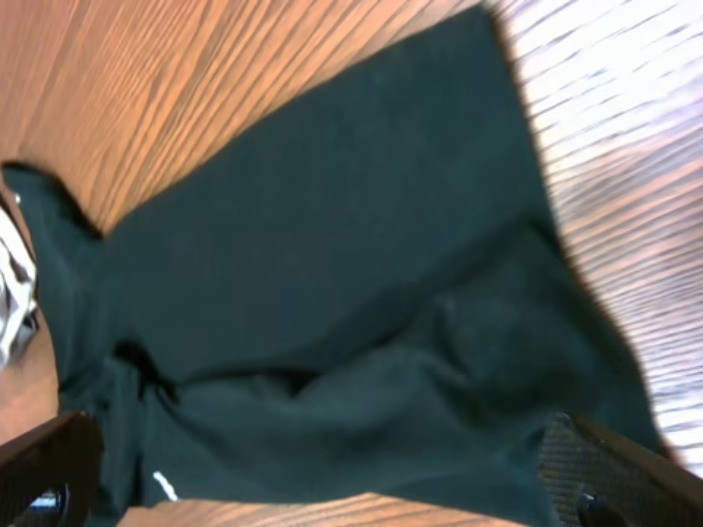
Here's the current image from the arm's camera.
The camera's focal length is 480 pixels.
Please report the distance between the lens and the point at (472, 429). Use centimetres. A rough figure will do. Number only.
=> 25
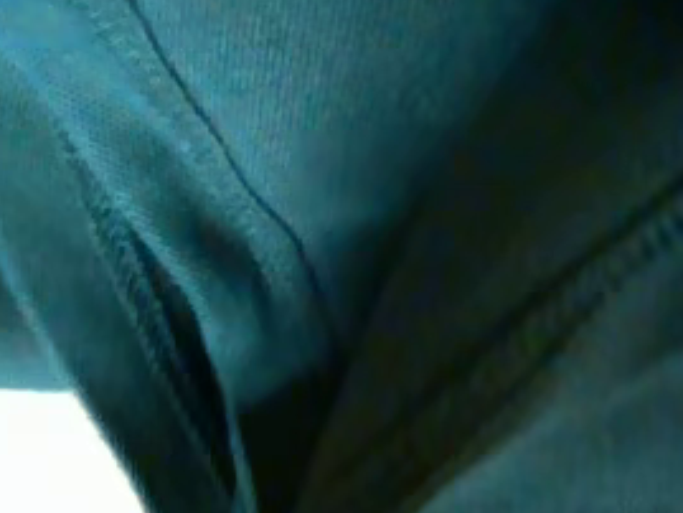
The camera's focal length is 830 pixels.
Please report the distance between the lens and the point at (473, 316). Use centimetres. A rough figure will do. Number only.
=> 10
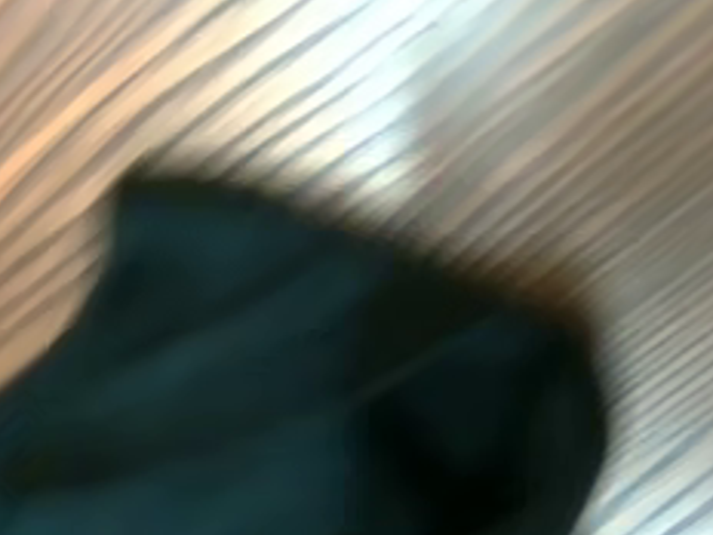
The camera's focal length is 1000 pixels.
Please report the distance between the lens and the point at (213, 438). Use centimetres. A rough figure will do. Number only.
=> 27
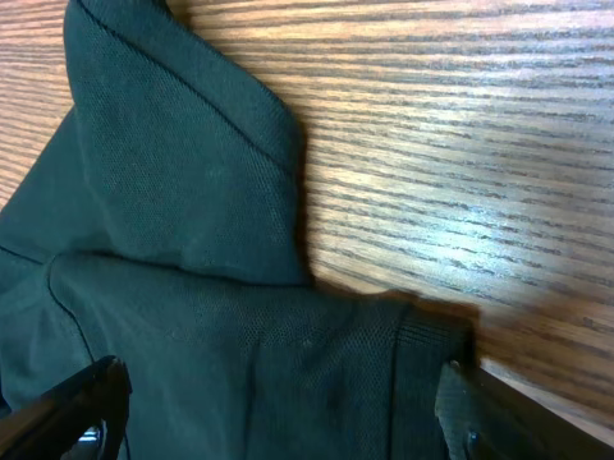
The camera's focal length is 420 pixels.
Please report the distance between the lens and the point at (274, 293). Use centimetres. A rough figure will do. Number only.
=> 13
